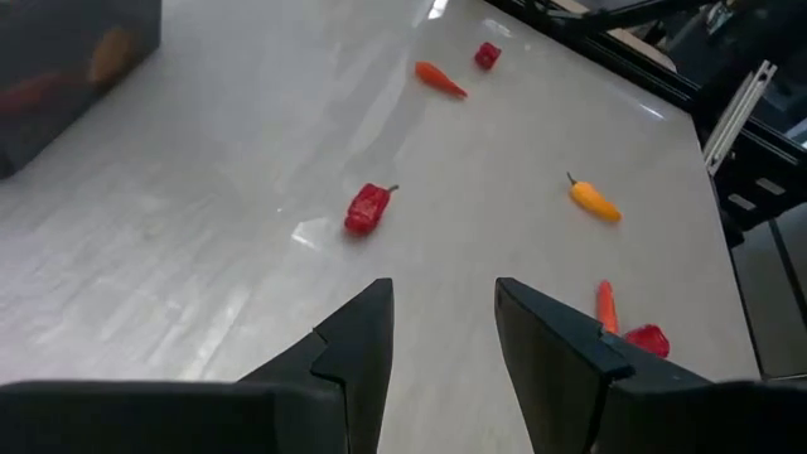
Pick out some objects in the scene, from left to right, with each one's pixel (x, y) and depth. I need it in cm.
1. red pepper: [27, 93]; 20.4 cm
2. dark plastic bin: [58, 58]; 21.5 cm
3. red pepper: [365, 212]; 26.8 cm
4. orange carrot: [426, 72]; 39.6 cm
5. red pepper: [487, 54]; 44.4 cm
6. yellow pepper: [584, 193]; 37.6 cm
7. orange carrot: [605, 307]; 31.4 cm

